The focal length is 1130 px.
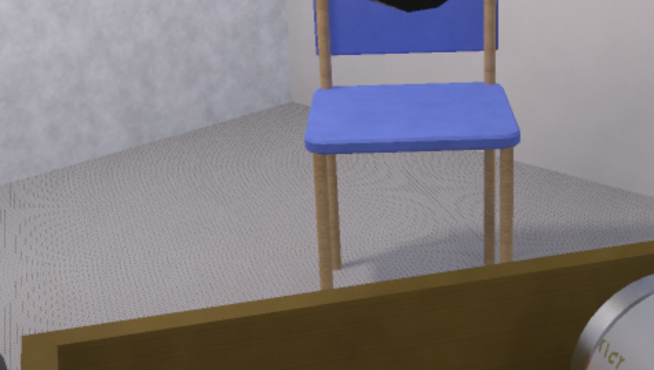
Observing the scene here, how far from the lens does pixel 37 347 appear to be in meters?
0.43

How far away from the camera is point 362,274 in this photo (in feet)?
9.02

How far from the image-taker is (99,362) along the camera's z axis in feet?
1.43

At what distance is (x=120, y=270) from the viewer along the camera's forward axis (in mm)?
2851

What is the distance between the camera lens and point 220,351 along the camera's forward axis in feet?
1.46

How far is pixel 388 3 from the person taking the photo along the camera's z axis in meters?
0.60

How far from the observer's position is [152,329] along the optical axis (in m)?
0.44

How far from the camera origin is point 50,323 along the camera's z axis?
2592 mm

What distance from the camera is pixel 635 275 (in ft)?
1.57
